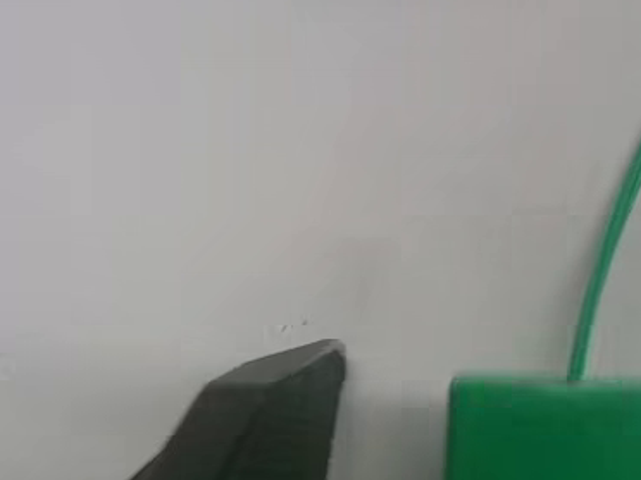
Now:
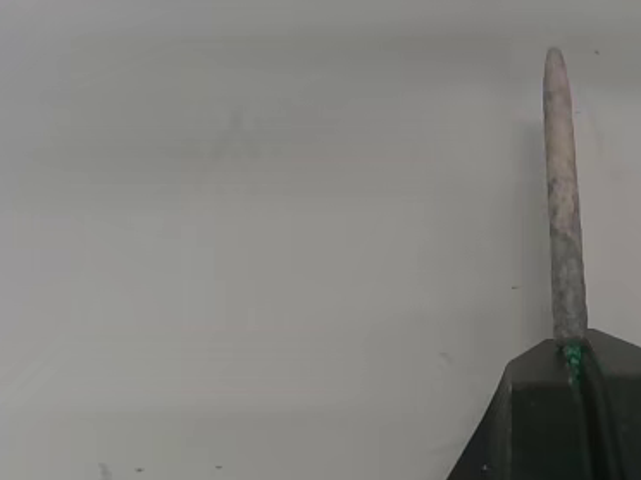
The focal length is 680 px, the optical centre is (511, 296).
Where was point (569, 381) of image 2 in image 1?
on the gripper
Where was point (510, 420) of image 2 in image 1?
on the gripper
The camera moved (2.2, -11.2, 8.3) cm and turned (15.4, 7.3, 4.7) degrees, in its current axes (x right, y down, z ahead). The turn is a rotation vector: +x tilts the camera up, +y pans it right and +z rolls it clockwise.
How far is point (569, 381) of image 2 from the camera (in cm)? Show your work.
Match in image 1: it moves with the camera, so can't triangulate
Estimated depth: about 7.6 cm
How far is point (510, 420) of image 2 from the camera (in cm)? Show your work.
Match in image 1: it moves with the camera, so can't triangulate
Estimated depth: about 6.9 cm
